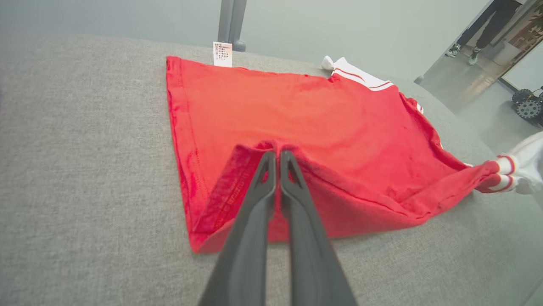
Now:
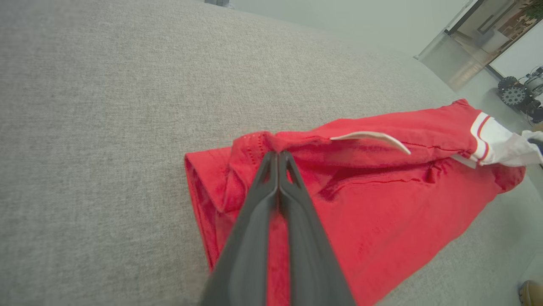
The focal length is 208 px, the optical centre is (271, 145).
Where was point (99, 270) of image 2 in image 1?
[137, 291]
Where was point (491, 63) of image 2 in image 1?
[503, 76]
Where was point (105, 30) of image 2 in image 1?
[137, 87]
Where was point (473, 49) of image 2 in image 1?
[484, 62]
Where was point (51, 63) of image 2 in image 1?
[96, 119]
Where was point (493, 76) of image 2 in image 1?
[506, 89]
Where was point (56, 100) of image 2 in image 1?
[101, 151]
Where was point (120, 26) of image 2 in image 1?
[148, 82]
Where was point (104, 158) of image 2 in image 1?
[140, 199]
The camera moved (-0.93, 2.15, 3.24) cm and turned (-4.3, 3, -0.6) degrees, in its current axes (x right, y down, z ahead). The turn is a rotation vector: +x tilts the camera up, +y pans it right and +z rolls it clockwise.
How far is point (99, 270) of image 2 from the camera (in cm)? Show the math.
In image 1: (137, 291)
Lens distortion: too large to triangulate
Estimated depth ~ 9.7 cm
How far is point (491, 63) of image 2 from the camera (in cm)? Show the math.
In image 1: (503, 76)
Lens distortion: too large to triangulate
Estimated depth ~ 306.8 cm
